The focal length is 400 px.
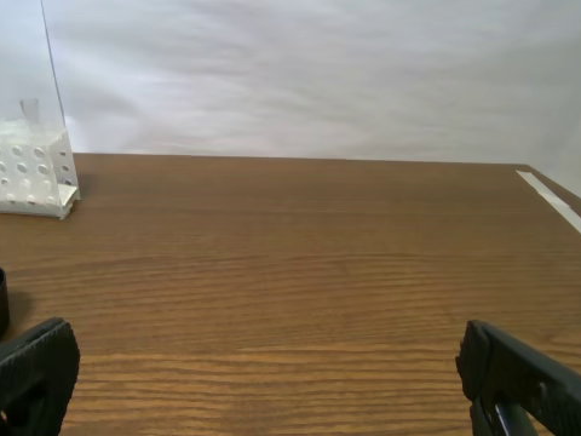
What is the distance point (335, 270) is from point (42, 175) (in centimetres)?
32.3

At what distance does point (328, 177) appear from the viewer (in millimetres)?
593

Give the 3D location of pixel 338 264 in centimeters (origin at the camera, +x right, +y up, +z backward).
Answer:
(4.9, -4.9, -41.4)

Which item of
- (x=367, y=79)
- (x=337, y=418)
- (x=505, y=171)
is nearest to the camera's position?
(x=337, y=418)

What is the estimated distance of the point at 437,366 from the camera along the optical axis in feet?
1.033

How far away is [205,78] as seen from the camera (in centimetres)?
55.4

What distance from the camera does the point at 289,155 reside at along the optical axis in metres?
0.640

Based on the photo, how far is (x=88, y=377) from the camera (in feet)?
0.880

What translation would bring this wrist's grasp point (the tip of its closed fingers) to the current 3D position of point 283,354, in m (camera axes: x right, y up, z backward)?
(-0.001, -0.077, -0.211)

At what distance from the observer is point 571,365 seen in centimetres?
33.3

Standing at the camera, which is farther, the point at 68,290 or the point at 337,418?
the point at 68,290

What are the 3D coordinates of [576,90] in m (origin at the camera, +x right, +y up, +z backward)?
(0.462, 0.207, -0.663)

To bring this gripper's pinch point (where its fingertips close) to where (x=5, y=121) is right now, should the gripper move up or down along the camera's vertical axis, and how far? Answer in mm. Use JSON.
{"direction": "up", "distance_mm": 135}

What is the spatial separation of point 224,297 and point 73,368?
0.866 feet

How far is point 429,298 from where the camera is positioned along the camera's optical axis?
385 mm

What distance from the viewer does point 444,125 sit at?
25.89 inches

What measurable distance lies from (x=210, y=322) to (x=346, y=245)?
186mm

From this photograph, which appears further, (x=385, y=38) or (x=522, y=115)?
(x=522, y=115)

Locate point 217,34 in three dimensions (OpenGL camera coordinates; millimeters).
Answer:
(-99, 246, -527)

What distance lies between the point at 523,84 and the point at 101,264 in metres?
0.664

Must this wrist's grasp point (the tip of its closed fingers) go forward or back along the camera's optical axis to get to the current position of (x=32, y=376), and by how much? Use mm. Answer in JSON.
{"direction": "back", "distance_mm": 20}

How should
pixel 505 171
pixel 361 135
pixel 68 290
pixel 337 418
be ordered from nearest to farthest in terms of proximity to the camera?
pixel 337 418 → pixel 68 290 → pixel 361 135 → pixel 505 171

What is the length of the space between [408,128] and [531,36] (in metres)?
0.213

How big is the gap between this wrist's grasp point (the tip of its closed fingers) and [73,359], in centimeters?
4.9

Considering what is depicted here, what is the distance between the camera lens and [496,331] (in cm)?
8.7

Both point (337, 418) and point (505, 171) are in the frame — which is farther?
point (505, 171)

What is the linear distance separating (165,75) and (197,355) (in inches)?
15.92
